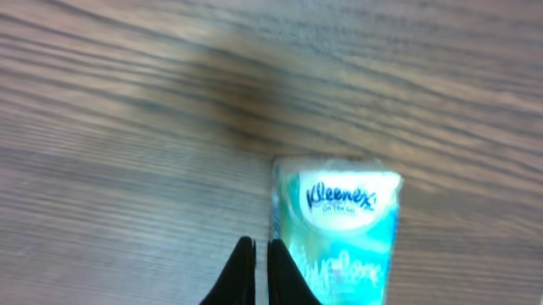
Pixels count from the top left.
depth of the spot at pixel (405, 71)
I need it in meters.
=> 0.127 m
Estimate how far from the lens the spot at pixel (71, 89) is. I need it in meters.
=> 0.120 m
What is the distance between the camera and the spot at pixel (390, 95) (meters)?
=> 0.129 m
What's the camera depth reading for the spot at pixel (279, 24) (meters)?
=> 0.119 m
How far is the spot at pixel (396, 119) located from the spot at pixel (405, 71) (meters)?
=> 0.022 m
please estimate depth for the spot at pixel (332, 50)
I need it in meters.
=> 0.123 m
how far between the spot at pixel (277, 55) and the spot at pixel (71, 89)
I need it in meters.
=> 0.092 m
